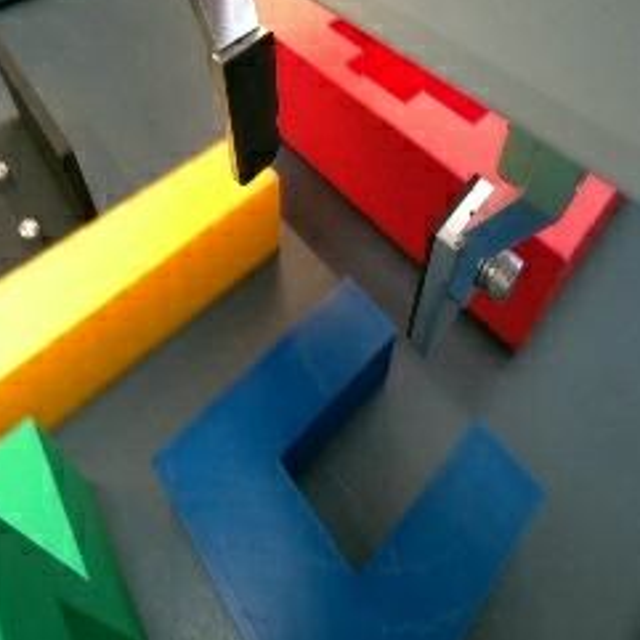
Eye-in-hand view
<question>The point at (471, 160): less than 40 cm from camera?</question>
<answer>Yes.</answer>
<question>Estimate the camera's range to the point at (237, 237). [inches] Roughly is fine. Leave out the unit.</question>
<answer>8</answer>
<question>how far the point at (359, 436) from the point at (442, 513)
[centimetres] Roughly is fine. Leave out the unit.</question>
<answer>5</answer>
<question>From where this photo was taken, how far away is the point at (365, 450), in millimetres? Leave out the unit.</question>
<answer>182</answer>
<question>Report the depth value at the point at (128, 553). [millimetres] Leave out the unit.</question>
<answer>159</answer>
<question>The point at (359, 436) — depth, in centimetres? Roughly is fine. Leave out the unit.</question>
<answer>19</answer>
